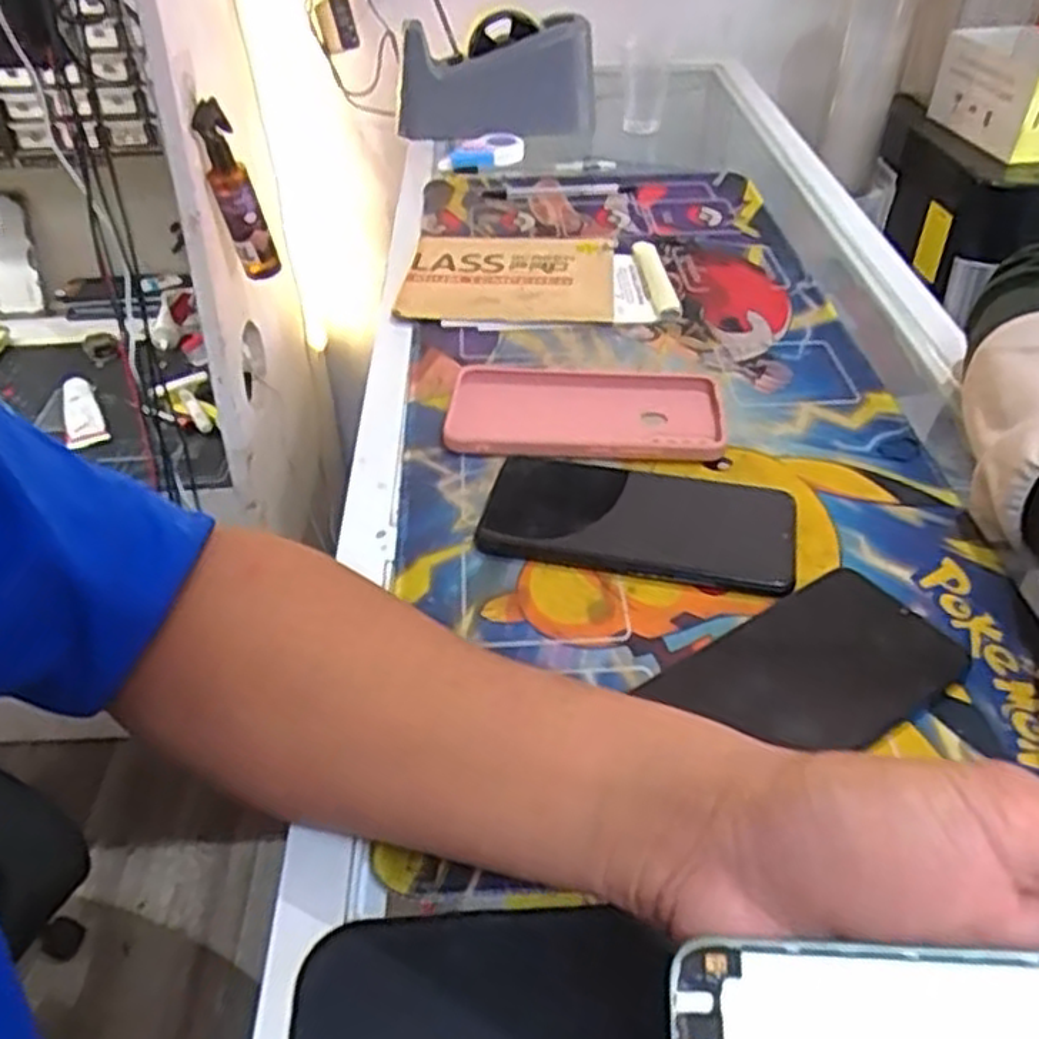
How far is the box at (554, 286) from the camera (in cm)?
68.5
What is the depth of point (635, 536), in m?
0.469
